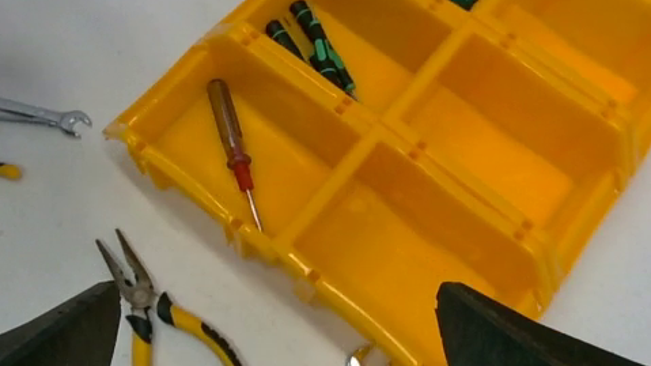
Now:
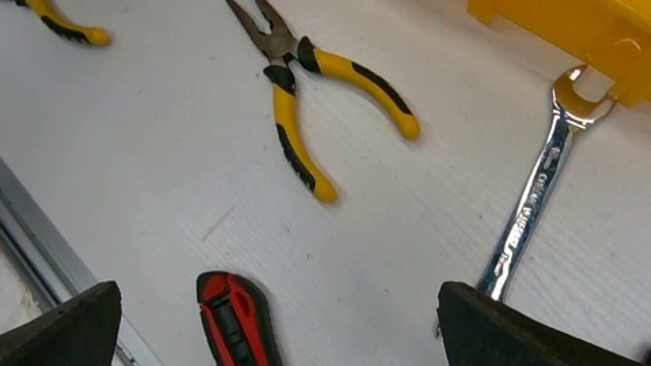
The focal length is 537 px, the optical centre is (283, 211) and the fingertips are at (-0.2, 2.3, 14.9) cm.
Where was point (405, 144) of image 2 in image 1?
out of view
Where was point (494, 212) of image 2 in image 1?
out of view
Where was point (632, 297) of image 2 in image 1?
out of view
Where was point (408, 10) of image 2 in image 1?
[248, 280]
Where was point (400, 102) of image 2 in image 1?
[236, 364]
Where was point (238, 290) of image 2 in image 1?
out of view
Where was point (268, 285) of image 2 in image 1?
out of view
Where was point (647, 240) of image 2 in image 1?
out of view
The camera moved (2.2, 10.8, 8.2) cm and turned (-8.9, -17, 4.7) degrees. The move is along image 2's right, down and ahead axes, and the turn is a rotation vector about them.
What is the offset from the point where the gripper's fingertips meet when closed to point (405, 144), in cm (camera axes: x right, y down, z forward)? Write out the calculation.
Match in image 1: out of view, so can't triangulate
Depth ~ 31.2 cm
Right of the camera = (x - centre x) * depth / focal length = (405 - 283) * 31.2 / 537 = 7.1 cm
Down from the camera = (y - centre y) * depth / focal length = (144 - 211) * 31.2 / 537 = -3.9 cm
Offset = (right, down, depth) - fingertips = (7.1, -3.9, 31.2) - (-0.2, 2.3, 14.9) = (7.3, -6.2, 16.3) cm
If I closed now, would that point be between the fingertips? no
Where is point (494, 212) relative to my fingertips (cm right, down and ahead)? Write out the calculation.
Match in image 1: out of view, so can't triangulate
Depth ~ 29.2 cm
Right of the camera = (x - centre x) * depth / focal length = (494 - 283) * 29.2 / 537 = 11.5 cm
Down from the camera = (y - centre y) * depth / focal length = (212 - 211) * 29.2 / 537 = 0.1 cm
Offset = (right, down, depth) - fingertips = (11.5, 0.1, 29.2) - (-0.2, 2.3, 14.9) = (11.7, -2.2, 14.3) cm
If I closed now, would that point be between the fingertips? no
